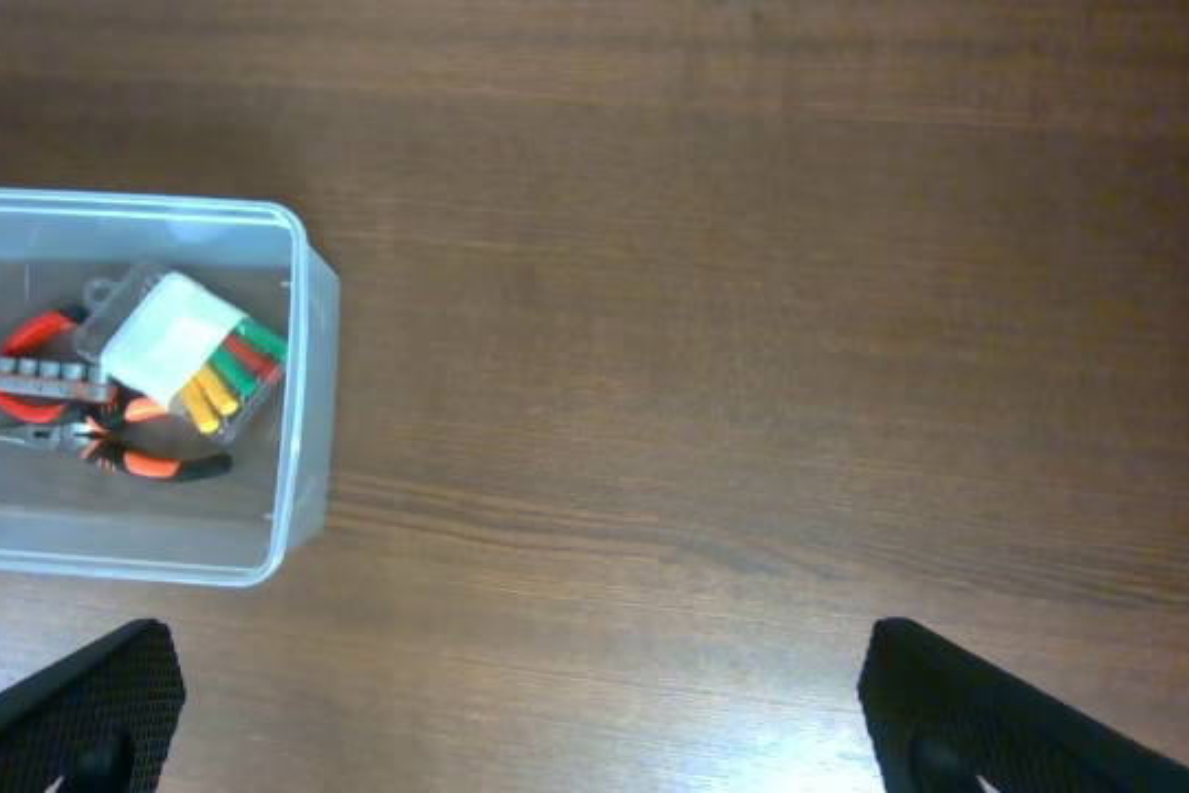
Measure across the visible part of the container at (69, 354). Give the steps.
Physical size ≈ 18.8 cm
Opposite edges: (59, 570), (78, 194)
Size in the image = √((78 - 59)² + (570 - 194)²) = 376 px
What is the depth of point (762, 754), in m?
0.413
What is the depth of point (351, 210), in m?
0.448
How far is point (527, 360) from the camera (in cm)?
43.5
